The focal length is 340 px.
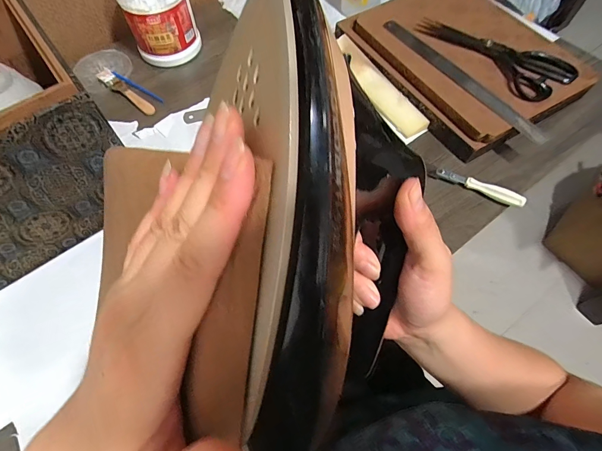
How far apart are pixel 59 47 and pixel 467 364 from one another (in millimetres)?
855

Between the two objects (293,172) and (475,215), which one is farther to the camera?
(475,215)

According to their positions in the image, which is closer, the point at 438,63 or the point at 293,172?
the point at 293,172

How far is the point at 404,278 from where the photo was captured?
8.77 inches

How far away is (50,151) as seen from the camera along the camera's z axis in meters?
0.35

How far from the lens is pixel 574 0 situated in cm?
122.6

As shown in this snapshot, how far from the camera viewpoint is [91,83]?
618 millimetres

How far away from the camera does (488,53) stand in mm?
563

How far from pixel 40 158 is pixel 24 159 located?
1.4 cm

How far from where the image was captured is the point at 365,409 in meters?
0.44

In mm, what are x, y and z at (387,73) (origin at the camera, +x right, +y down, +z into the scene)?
(145, -257, 585)

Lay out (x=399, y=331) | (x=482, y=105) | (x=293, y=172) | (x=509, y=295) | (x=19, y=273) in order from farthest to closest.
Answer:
1. (x=509, y=295)
2. (x=482, y=105)
3. (x=19, y=273)
4. (x=399, y=331)
5. (x=293, y=172)

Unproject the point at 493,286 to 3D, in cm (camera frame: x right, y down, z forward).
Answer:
(65.8, 20.9, 119.4)

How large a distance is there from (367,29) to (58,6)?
1.889ft

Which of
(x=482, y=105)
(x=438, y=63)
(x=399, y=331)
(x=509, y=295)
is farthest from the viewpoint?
(x=509, y=295)

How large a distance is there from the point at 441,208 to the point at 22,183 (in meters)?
0.51

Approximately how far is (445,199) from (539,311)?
1048 millimetres

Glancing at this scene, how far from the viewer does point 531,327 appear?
1.25 m

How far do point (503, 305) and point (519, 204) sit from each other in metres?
0.89

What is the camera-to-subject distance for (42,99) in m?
0.32

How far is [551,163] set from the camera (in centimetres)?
53.0

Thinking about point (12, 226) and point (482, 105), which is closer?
point (12, 226)

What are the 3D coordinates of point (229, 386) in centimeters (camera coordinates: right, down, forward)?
(-2.8, 6.4, 13.5)
